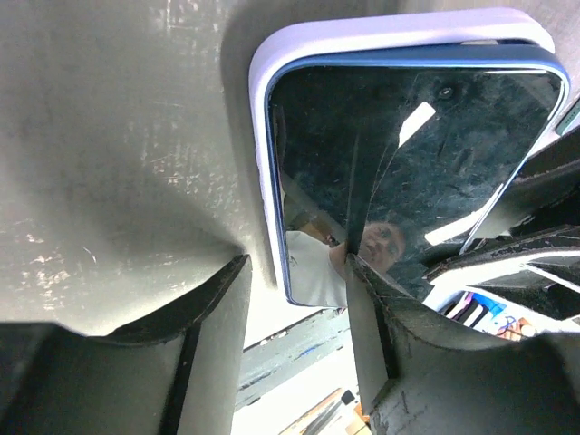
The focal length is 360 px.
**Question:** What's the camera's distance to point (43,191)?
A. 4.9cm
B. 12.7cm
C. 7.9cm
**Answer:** C. 7.9cm

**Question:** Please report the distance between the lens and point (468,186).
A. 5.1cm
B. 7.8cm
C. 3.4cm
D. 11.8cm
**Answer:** D. 11.8cm

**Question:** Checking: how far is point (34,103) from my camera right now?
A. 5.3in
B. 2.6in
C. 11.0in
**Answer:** B. 2.6in

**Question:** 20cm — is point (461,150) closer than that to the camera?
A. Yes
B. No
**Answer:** A. Yes

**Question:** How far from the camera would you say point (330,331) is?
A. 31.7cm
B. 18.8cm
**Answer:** A. 31.7cm

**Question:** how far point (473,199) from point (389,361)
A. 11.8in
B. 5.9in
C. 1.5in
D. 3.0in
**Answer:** D. 3.0in

